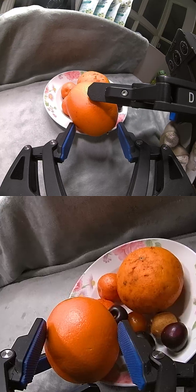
(1) What's the distance to the small mandarin at pixel x=107, y=286 from the camera position? I need it in centimetres. Round it.
Solution: 19
(2) Looking at this photo, what's the depth of the point at x=189, y=335? I need it in centimetres. Round it.
Solution: 13
(3) Which lies at the greater depth: the small orange tomato-like fruit at pixel x=136, y=321 or the brown kiwi-like fruit at pixel x=164, y=323?
Solution: small orange tomato-like fruit
(4) Which of the point at x=16, y=209 and the point at x=127, y=292 is at the front, depth-wise?
Solution: point at x=127, y=292
(5) What's the distance from my viewpoint to the point at x=50, y=385? I need it in centimetres. Round it.
Solution: 19
(6) When you look at this photo, can you tell me which of the two, the point at x=81, y=278 or the point at x=91, y=364, is positioned farther away from the camera that took it?
Solution: point at x=81, y=278
(7) Quick check: how far is the brown kiwi-like fruit at pixel x=164, y=323 from the small mandarin at pixel x=107, y=286? I need it in centimetres. Round it.
Solution: 8
